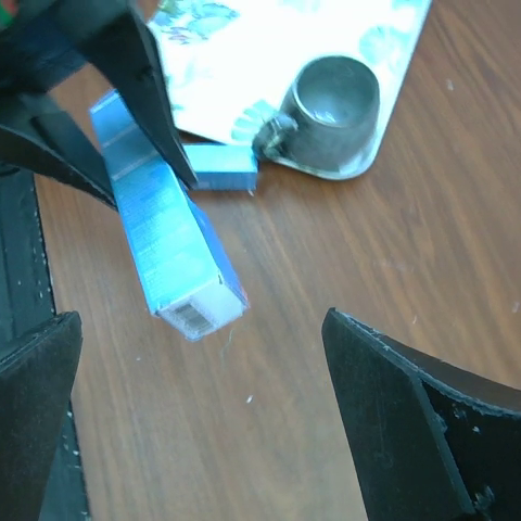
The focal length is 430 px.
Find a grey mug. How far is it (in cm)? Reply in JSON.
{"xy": [322, 125], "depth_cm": 38.3}
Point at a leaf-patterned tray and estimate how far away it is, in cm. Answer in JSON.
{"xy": [233, 53], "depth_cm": 51.9}
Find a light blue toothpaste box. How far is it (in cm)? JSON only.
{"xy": [192, 290], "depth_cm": 17.0}
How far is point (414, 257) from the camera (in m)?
0.429
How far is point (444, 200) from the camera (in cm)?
44.8
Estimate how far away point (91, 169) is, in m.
0.207
